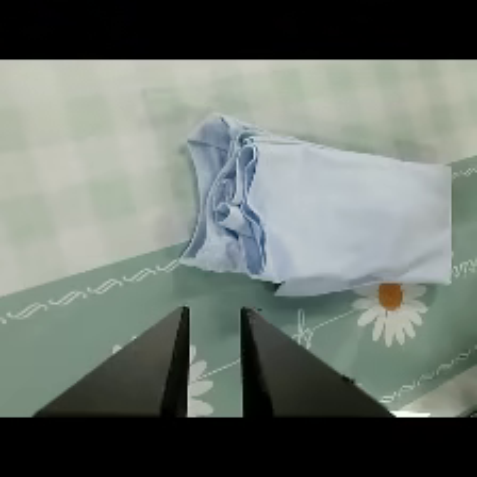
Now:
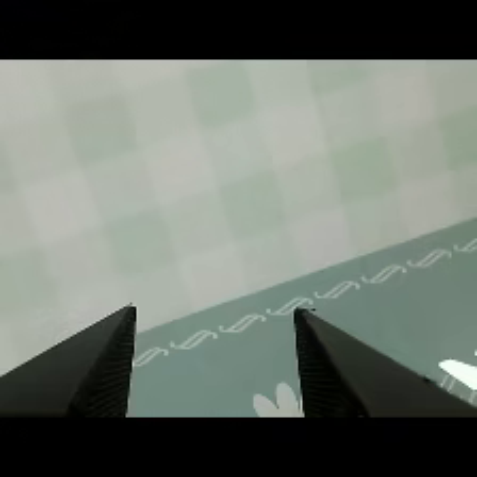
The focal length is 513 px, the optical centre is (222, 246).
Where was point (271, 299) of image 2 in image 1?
[125, 268]
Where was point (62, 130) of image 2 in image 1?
out of view
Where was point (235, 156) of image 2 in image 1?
[99, 165]
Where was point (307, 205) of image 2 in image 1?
[150, 203]
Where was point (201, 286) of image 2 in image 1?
[73, 255]
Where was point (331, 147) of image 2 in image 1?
[165, 167]
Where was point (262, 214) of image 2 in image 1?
[119, 206]
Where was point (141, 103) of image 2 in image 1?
[33, 122]
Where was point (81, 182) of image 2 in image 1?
out of view
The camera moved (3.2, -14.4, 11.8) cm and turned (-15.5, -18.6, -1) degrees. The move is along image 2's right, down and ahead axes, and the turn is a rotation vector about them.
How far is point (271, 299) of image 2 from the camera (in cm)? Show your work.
Match in image 1: (125, 268)
Lens distortion: small
Corrected for the turn = (125, 268) rotated by (15.5, 18.6, 1) degrees = (295, 126)
Disparity in y = 126 - 299 = -173 px
Pixels from centre = 126 - 246 = -120 px
Depth = (focal length * move down - pixels from centre * move ahead) / disparity = (513 * (-14.4) - (-120) * 11.8) / (-173) = (-7387.2 - (-1416)) / (-173) = -5971.2 / (-173) = 34.5 cm
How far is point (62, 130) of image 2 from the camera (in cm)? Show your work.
Match in image 1: out of view, so can't triangulate
Estimated depth ≈ 31.2 cm
